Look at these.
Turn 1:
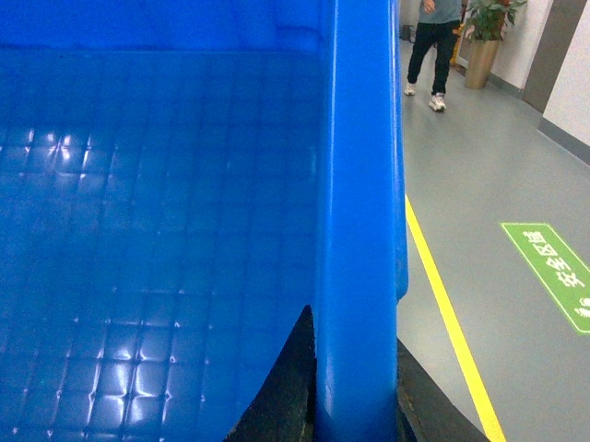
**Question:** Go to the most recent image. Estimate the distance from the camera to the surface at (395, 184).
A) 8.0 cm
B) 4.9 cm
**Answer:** A)

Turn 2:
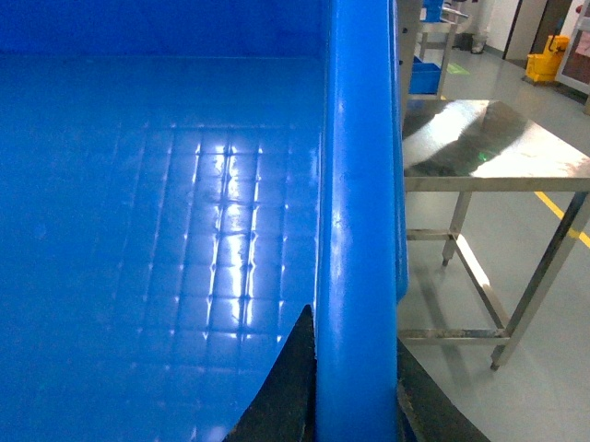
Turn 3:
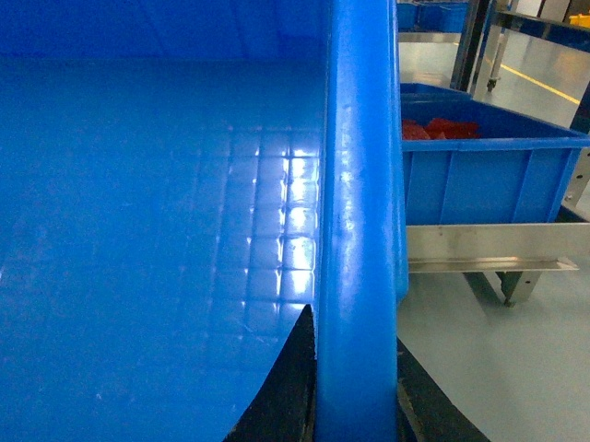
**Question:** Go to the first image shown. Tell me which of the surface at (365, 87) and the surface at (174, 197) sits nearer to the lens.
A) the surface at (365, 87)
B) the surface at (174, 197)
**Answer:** A)

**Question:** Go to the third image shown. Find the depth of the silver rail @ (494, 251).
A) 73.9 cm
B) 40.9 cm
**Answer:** A)

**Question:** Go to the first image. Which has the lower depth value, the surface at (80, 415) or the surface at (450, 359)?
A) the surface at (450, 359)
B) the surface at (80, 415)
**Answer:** B)

